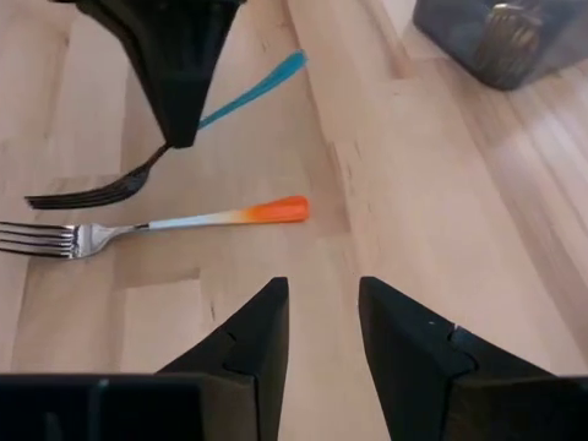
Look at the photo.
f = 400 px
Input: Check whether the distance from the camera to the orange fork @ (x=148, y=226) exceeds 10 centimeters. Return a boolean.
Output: True
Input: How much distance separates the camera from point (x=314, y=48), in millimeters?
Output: 335 millimeters.
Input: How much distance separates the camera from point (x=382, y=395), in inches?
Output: 3.5 inches.
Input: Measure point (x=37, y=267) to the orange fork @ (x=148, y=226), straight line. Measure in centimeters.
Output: 6.2 centimeters.
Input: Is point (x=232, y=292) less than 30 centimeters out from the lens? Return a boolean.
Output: True
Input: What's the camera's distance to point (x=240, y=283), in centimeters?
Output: 22.0 centimeters.
